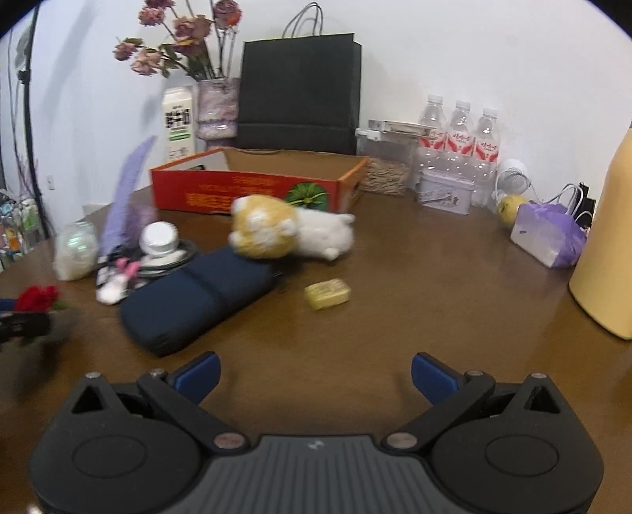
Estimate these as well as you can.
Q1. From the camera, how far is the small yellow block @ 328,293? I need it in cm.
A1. The scene depth at the small yellow block @ 328,293 is 24.4 cm.

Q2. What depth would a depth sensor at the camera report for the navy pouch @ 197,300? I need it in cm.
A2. From the lens, the navy pouch @ 197,300 is about 20.5 cm away.

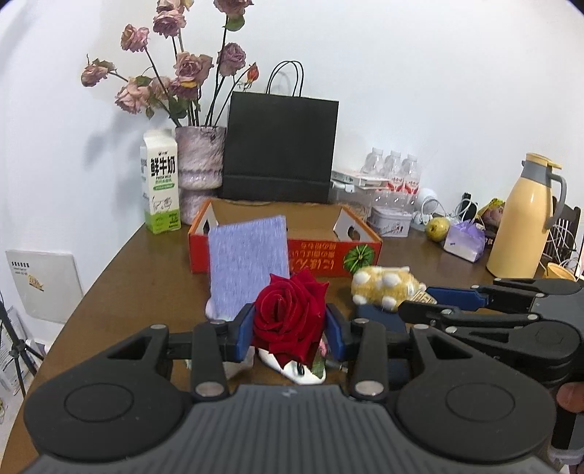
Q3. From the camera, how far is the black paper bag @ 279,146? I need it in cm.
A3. The scene depth at the black paper bag @ 279,146 is 59.6 cm.

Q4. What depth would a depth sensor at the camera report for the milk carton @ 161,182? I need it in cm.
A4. From the lens, the milk carton @ 161,182 is about 53.5 cm away.

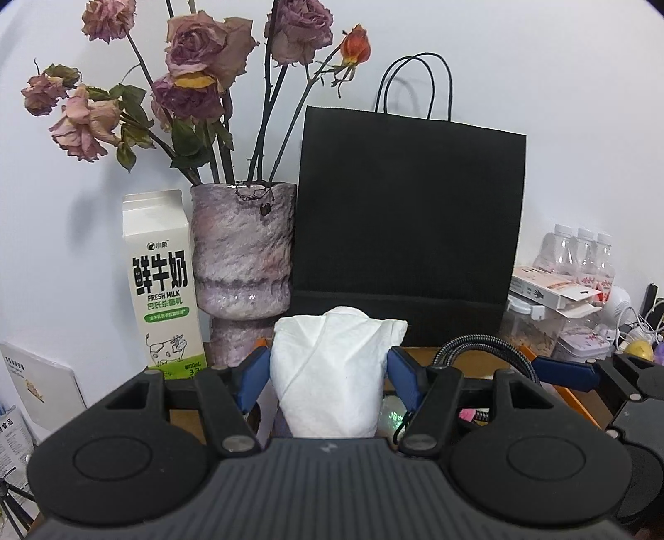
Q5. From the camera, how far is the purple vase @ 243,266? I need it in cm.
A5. The scene depth at the purple vase @ 243,266 is 30.9 cm.

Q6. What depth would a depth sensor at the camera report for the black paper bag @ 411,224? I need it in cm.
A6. From the lens, the black paper bag @ 411,224 is about 31.4 cm away.

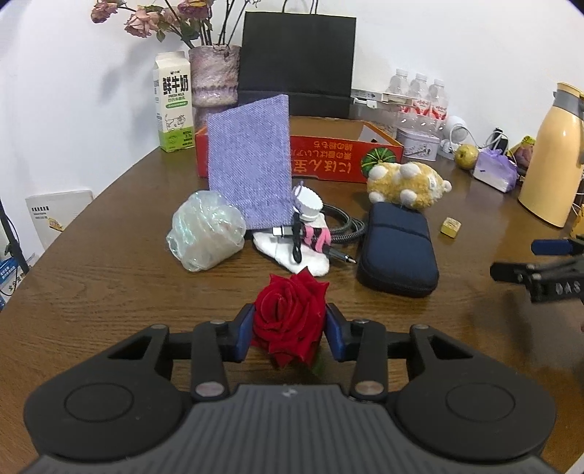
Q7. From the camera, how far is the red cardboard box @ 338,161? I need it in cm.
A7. The scene depth at the red cardboard box @ 338,161 is 39.8 cm.

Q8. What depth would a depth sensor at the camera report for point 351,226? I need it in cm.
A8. From the lens, point 351,226 is about 29.6 cm away.

